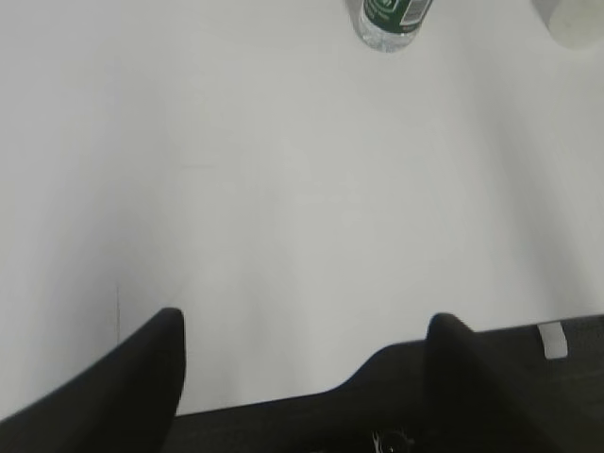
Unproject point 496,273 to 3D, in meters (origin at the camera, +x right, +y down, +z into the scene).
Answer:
(0.156, 0.050, 0.375)

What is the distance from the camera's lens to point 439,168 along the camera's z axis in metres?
0.41

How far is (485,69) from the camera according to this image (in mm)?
460

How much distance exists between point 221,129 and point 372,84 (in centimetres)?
14.8

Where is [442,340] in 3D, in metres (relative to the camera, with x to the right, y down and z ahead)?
(0.032, 0.030, 0.108)

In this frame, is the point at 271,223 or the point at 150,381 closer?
the point at 150,381

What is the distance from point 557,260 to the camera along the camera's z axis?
388mm

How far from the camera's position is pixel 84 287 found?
1.066 feet

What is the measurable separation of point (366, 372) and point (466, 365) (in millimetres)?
251

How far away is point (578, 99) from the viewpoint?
18.20 inches

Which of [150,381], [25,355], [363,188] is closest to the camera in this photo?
[150,381]

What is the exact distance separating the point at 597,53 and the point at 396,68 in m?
0.23

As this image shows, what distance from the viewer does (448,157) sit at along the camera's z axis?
41.3 cm

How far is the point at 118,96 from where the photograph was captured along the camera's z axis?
38.7cm

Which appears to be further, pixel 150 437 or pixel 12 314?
pixel 12 314

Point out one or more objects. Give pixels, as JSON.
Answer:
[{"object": "small white tag", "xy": [552, 341]}]

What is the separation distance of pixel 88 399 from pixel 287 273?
0.899ft

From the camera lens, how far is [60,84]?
1.259ft
